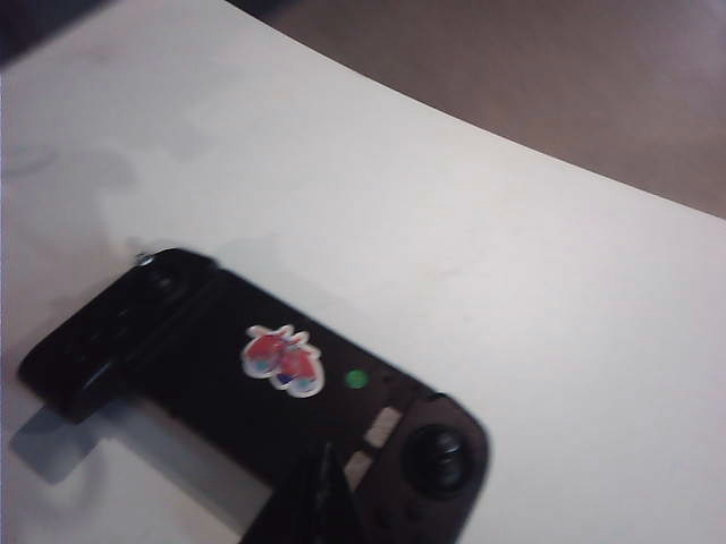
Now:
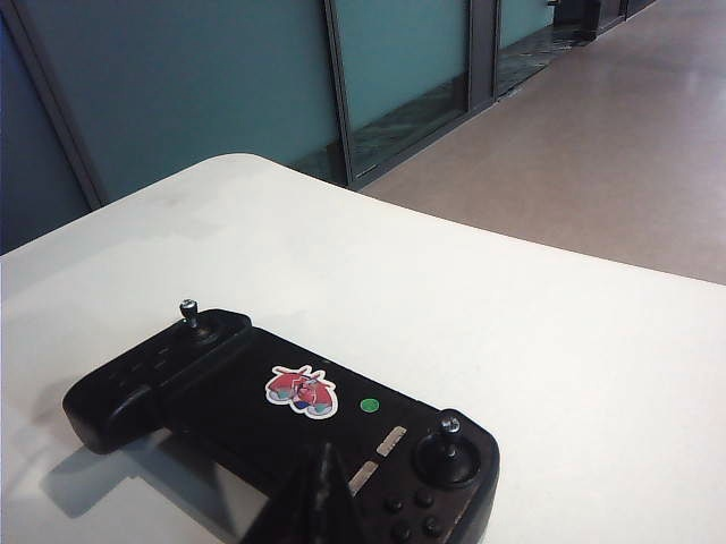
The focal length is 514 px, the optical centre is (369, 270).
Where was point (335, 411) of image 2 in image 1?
[320, 387]
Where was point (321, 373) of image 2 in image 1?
[303, 336]
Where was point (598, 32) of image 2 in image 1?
out of view
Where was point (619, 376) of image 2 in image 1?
[610, 331]
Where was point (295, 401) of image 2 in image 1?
[276, 374]
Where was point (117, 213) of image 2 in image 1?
[38, 74]
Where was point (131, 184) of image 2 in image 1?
out of view
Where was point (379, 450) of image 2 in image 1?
[369, 437]
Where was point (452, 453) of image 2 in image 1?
[445, 460]
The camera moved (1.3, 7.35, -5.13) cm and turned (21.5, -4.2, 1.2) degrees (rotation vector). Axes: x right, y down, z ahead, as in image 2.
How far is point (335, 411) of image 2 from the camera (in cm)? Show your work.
Same point in image 1: (320, 387)
Lens distortion: small
Corrected for the turn = (320, 387) rotated by (-21.5, 4.2, -1.2) degrees = (358, 621)
Shift in y = 621 − 411 = 210 px
Pixels from centre = 621 − 270 = 351 px
Depth = (focal length × move down − pixels from centre × move ahead) ÷ shift = (514 × 7.35 − 351 × (-5.13)) ÷ 210 = (3777.9 − (-1800.63)) ÷ 210 = 5578.53 ÷ 210 = 26.6 cm
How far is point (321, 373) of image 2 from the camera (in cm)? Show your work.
Same point in image 1: (303, 336)
Lens distortion: small
Corrected for the turn = (303, 336) rotated by (-21.5, 4.2, -1.2) degrees = (339, 553)
Shift in y = 553 − 373 = 180 px
Pixels from centre = 553 − 270 = 283 px
Depth = (focal length × move down − pixels from centre × move ahead) ÷ shift = (514 × 7.35 − 283 × (-5.13)) ÷ 180 = (3777.9 − (-1451.79)) ÷ 180 = 5229.69 ÷ 180 = 29.1 cm
